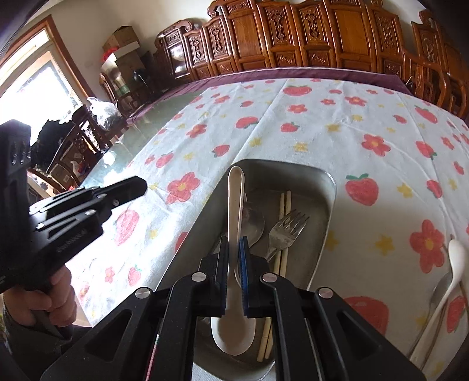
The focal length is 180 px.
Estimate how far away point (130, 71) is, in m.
1.25
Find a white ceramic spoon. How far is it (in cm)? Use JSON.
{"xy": [236, 193], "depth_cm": 14.5}
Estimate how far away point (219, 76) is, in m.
1.14
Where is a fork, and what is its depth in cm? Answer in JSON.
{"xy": [286, 230], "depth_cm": 17.9}
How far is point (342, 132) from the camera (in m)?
0.26
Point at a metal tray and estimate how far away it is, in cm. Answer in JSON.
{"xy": [319, 223], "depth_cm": 18.8}
